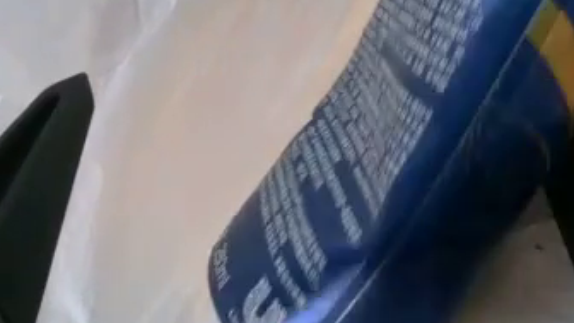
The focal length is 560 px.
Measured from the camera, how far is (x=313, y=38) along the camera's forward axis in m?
0.181

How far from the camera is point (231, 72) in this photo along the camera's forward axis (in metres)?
0.186

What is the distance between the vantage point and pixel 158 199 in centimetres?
19.0

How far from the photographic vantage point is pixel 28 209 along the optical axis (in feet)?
0.282

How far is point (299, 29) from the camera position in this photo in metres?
0.182

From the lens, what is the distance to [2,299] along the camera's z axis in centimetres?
7.8

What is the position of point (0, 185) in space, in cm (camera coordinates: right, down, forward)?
(-4.5, 0.4, 8.6)

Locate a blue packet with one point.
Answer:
[455, 113]

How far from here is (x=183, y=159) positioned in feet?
0.623

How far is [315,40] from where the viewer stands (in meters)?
0.180
